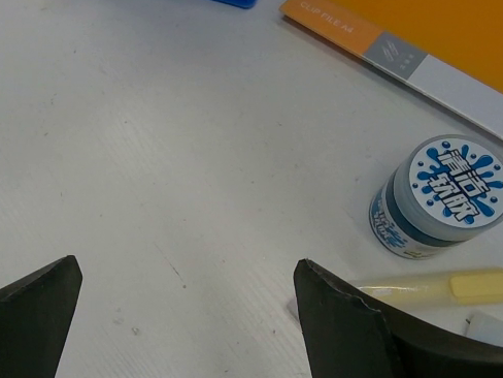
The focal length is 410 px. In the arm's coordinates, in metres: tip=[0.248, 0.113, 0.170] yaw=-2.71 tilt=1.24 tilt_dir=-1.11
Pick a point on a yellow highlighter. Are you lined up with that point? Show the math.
Yellow highlighter: at (493, 285)
Spot straight below the gripper: (208, 320)
Error right in the picture ≈ 0.193 m
Error up in the picture ≈ 0.019 m
Picture right, in the arm's axes = (cos(yaw), sin(yaw)) = (cos(-2.71), sin(-2.71)) = (-0.908, -0.418)
Picture up, in the arm's axes = (-sin(yaw), cos(yaw)) = (0.418, -0.908)
Move = error right × picture right + error up × picture up = 0.193 × (-0.908, -0.418) + 0.019 × (0.418, -0.908) = (-0.167, -0.098) m
New position = tip + move = (0.248, 0.113) + (-0.167, -0.098) = (0.081, 0.015) m
Distance to move = √((-0.167)² + (-0.098)²) = 0.194 m
Lined up (within 0.02 m)? 0.194 ≥ 0.02, so no
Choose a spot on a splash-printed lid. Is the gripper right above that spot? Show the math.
Splash-printed lid: at (463, 186)
Spot straight below the gripper: (208, 320)
Error right in the picture ≈ 0.155 m
Error up in the picture ≈ 0.069 m
Picture right, in the arm's axes = (cos(yaw), sin(yaw)) = (cos(-2.71), sin(-2.71)) = (-0.908, -0.418)
Picture up, in the arm's axes = (-sin(yaw), cos(yaw)) = (0.418, -0.908)
Move = error right × picture right + error up × picture up = 0.155 × (-0.908, -0.418) + 0.069 × (0.418, -0.908) = (-0.112, -0.127) m
New position = tip + move = (0.248, 0.113) + (-0.112, -0.127) = (0.136, -0.014) m
Distance to move = √((-0.112)² + (-0.127)²) = 0.169 m
Lined up (within 0.02 m)? 0.169 ≥ 0.02, so no
